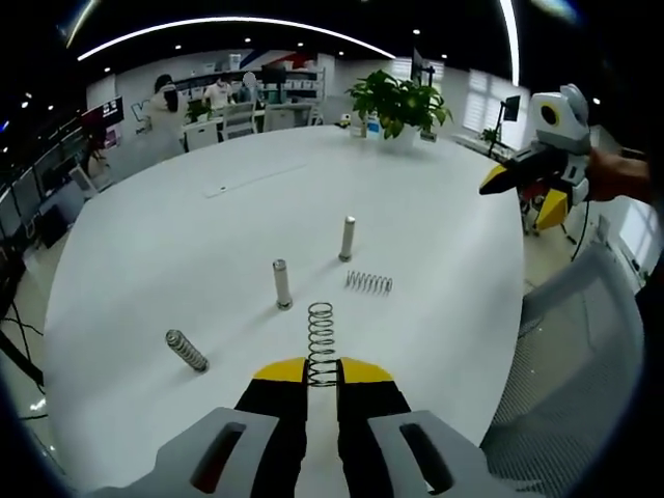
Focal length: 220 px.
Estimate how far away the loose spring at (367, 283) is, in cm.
25.2
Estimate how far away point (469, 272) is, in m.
0.271
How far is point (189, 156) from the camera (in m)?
0.709
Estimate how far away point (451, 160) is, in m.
0.825
